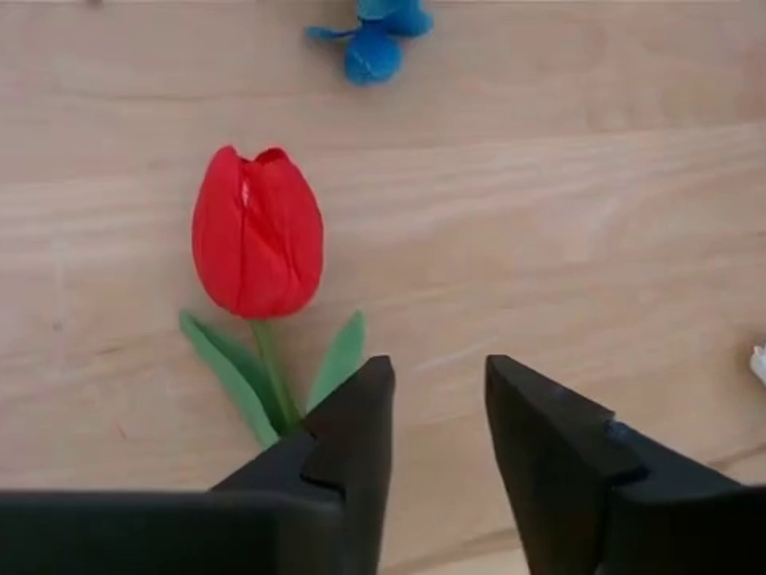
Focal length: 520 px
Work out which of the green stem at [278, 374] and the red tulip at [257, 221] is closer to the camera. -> the red tulip
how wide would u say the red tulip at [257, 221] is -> 1.3 in
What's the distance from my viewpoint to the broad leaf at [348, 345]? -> 6.4 in
